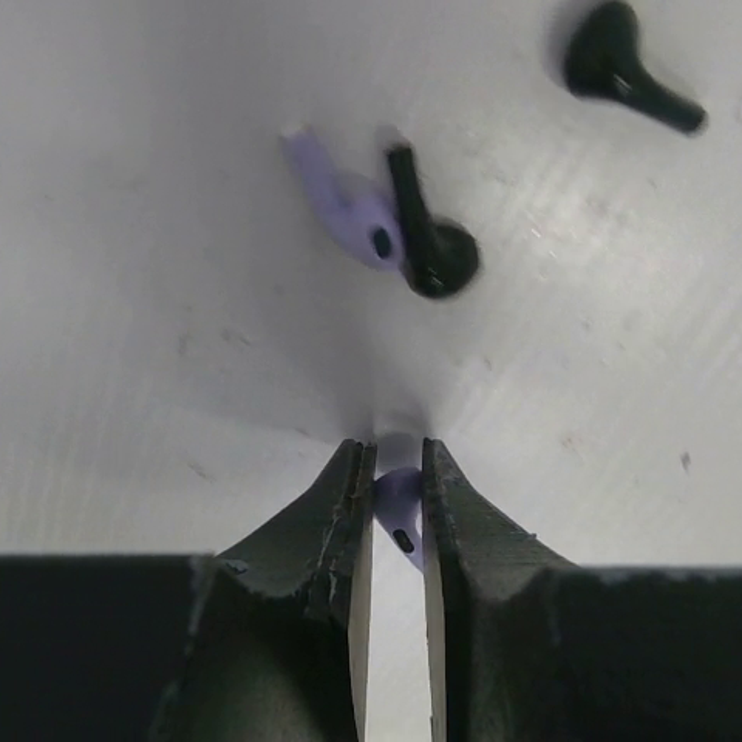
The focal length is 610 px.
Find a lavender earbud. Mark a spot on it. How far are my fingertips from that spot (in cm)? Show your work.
Where the fingertips would meet: pixel (398, 450), depth ≈ 14.9 cm
Lavender earbud: pixel (360, 223), depth ≈ 12.2 cm
Forward = object depth − fingertip depth = 12.2 − 14.9 = -2.7 cm
Right of the fingertips ≈ -0.8 cm
Down from the fingertips ≈ -4.9 cm
Distance = √(forward² + right² + down²) = √((-2.7)² + (-0.8)² + (-4.9)²) = 5.7 cm
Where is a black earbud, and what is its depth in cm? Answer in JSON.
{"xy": [602, 65], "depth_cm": 10.6}
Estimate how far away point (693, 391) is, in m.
0.153
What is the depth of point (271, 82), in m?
0.112
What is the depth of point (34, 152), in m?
0.115
